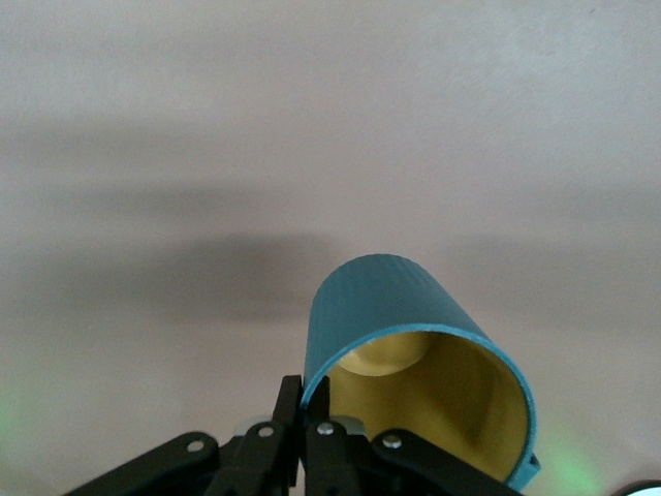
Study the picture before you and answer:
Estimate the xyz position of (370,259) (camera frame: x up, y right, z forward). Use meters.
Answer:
(-0.005, 0.020, 0.211)

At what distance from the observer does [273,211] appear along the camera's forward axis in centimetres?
40.7

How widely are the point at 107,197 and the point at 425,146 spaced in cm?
32.4

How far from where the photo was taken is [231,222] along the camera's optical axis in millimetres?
412

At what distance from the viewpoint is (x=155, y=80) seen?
1.219 feet

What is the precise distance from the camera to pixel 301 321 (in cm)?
44.3

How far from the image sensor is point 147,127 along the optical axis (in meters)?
0.385

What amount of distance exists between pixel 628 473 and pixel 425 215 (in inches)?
16.48

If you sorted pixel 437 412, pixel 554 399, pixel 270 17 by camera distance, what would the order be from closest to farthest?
1. pixel 437 412
2. pixel 270 17
3. pixel 554 399

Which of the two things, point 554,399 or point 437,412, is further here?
point 554,399

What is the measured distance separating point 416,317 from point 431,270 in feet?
0.956

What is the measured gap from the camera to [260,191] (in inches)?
15.78

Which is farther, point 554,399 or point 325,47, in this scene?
point 554,399

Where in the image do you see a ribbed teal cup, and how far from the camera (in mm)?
[397, 310], 144 mm

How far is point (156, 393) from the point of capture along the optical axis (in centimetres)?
48.1

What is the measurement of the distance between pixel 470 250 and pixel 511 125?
126 millimetres

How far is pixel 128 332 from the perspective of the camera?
1.498 ft

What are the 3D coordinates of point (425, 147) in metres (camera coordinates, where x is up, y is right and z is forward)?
(0.098, 0.088, 0.381)
